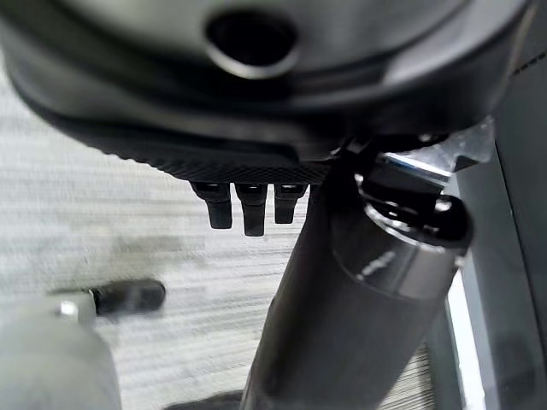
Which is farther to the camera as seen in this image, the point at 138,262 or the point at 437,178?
the point at 138,262

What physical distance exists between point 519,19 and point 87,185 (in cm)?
67.0

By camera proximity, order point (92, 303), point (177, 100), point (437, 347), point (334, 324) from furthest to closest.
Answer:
point (437, 347), point (92, 303), point (334, 324), point (177, 100)

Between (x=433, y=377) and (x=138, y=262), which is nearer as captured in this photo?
(x=138, y=262)

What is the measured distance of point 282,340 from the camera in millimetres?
94

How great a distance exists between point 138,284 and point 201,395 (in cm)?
27.8

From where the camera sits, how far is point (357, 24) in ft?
0.135

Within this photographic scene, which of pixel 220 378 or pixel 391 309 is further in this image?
pixel 220 378

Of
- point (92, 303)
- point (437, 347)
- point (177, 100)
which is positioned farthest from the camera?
point (437, 347)

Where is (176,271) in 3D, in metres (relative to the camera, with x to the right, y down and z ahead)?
(-0.244, 0.125, 0.576)

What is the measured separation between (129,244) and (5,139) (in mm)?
309

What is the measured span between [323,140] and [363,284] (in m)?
0.038

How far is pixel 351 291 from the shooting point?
7.0 cm

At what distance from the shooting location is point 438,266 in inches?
2.44

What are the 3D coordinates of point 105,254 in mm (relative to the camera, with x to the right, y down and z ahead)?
(-368, 81, 528)

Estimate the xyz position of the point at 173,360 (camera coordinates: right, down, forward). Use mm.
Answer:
(-238, 309, 550)

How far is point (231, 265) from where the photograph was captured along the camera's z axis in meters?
0.624

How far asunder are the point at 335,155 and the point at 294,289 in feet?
0.156

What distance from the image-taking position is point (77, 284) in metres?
0.505

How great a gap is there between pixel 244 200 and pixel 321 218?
6.9 cm

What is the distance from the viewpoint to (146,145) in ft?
0.206

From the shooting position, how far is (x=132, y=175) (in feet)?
1.871

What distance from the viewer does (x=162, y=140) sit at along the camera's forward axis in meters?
0.061
